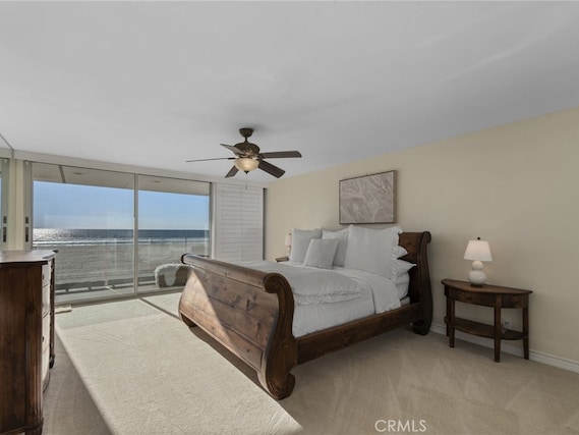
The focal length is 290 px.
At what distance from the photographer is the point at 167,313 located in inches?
163

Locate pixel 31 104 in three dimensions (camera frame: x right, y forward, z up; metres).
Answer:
(-2.31, 2.53, 1.01)

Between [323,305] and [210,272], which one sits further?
[210,272]

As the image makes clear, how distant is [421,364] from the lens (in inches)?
106

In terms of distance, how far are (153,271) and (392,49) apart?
17.1 ft

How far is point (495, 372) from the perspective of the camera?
256cm

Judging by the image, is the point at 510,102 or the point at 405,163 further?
the point at 405,163

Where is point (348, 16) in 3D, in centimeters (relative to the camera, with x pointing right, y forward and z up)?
(31, 152, 105)

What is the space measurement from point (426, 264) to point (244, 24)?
10.4ft

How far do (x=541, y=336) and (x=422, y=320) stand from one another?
1.06 m

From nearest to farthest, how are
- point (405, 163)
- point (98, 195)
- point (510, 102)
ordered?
point (510, 102) < point (405, 163) < point (98, 195)

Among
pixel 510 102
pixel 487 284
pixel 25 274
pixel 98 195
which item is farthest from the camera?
pixel 98 195

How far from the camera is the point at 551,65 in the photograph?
1978 mm

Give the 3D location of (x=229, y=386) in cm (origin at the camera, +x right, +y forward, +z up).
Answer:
(-48, 228, -134)

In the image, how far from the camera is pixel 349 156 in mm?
4344

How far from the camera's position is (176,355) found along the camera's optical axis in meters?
2.80

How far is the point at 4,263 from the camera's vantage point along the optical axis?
161cm

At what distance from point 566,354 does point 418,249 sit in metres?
1.53

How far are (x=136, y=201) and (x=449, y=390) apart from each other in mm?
5202

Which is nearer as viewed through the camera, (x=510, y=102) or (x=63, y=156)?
(x=510, y=102)

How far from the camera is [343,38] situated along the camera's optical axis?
168 centimetres

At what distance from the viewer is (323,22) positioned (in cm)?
156

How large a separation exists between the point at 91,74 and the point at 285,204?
14.2ft
